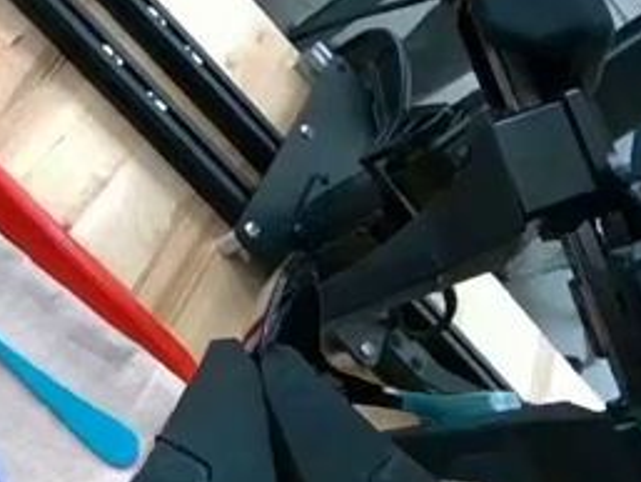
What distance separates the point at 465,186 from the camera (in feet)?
0.635

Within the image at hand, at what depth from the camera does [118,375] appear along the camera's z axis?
0.380 m

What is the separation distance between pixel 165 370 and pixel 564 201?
0.838 feet

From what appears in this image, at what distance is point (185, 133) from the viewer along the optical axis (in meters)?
0.472

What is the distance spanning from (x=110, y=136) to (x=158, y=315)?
108 millimetres

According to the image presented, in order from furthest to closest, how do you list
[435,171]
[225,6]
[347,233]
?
[225,6]
[347,233]
[435,171]

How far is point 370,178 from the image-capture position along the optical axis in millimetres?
479

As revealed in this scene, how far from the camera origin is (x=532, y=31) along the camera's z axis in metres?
0.185

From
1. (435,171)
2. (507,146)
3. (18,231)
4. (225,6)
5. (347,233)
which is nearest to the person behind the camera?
(507,146)

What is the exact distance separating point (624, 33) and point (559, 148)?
0.262 meters

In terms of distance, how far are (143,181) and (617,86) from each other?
0.250 m

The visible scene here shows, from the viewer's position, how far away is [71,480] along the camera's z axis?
344 millimetres

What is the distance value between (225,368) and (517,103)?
12.7 centimetres

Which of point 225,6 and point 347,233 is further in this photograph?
point 225,6

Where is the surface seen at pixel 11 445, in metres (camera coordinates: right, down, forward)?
(-0.133, 0.088, 0.331)

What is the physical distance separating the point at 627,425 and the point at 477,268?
4.7 cm

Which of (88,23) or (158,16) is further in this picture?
(158,16)

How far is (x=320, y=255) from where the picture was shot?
495 mm

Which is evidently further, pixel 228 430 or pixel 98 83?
pixel 98 83

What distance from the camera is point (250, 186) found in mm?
495

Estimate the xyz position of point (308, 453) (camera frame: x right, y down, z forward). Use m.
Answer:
(-0.001, 0.020, 0.076)

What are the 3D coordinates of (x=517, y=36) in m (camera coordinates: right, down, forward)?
(0.042, -0.045, 0.186)

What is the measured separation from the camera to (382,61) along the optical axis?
0.621m
